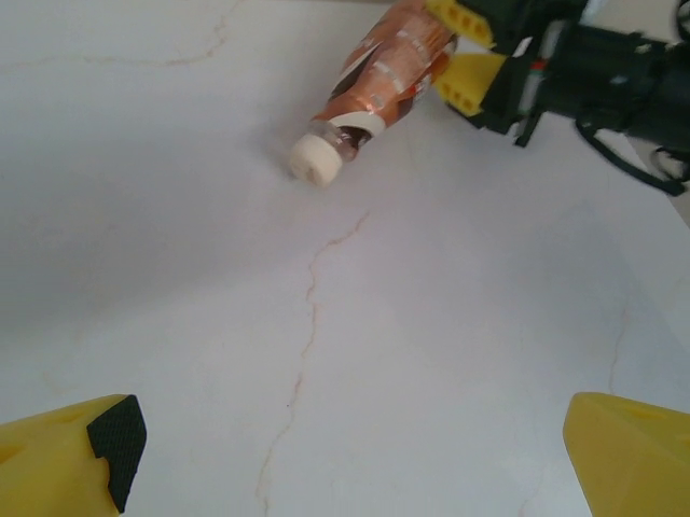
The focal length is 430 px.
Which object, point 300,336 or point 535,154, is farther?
point 535,154

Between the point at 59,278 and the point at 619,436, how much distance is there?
9.48 inches

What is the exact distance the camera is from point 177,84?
0.29 meters

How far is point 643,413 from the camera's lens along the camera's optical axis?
78mm

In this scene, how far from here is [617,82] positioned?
25.2cm

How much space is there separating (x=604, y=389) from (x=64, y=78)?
0.44m

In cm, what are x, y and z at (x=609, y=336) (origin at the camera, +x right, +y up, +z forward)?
(22.7, -6.8, 36.1)

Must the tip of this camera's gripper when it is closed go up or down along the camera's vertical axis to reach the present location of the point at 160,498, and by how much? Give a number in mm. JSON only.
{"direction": "down", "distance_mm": 77}

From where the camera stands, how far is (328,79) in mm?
351

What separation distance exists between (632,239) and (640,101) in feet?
0.76

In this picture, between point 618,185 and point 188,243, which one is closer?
point 188,243

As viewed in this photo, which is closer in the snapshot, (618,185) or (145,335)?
(145,335)

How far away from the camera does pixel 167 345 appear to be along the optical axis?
22.2cm

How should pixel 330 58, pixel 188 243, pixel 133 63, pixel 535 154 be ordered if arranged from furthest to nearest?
pixel 535 154, pixel 330 58, pixel 133 63, pixel 188 243

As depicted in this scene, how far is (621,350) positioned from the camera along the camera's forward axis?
360 millimetres

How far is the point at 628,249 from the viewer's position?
42.4cm

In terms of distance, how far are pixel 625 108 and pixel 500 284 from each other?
0.479ft

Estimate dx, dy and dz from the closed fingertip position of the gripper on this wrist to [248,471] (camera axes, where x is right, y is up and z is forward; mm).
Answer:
(-51, -73, 120)

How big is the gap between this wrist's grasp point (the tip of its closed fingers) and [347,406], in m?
0.16

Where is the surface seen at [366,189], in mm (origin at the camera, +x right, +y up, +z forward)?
(15, 52, 320)

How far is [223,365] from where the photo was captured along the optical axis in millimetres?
229

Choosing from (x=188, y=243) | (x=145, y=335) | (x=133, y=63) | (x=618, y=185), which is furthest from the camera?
(x=618, y=185)

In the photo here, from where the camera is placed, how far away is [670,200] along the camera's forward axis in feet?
1.79

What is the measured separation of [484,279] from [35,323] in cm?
28.9

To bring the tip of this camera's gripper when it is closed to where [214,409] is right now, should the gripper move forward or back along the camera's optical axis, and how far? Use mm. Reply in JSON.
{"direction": "forward", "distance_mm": 125}

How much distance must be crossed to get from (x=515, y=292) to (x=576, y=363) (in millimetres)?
73

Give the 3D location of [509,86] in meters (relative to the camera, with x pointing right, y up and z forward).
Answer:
(0.122, 0.127, 0.313)
